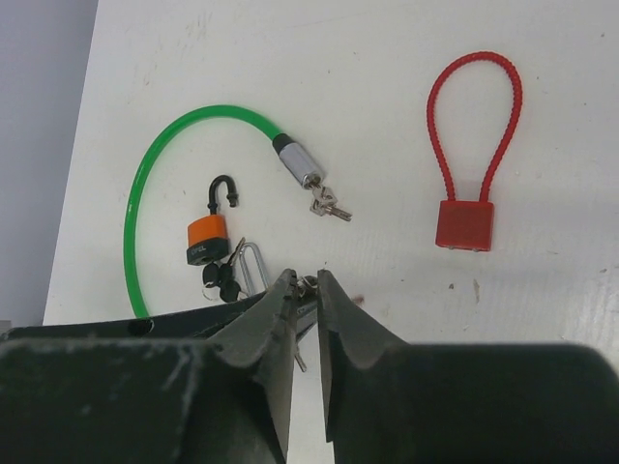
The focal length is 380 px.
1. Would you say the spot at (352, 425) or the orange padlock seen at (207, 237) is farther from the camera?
the orange padlock seen at (207, 237)
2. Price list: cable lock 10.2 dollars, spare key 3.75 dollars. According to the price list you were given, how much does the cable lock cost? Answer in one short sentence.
The cable lock costs 10.2 dollars.
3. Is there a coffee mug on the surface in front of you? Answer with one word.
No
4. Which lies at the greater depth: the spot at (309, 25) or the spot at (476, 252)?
the spot at (309, 25)
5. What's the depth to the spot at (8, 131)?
575 millimetres
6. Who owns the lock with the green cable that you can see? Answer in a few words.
Can't tell from the photo
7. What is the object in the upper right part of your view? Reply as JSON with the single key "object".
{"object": "red cable padlock"}
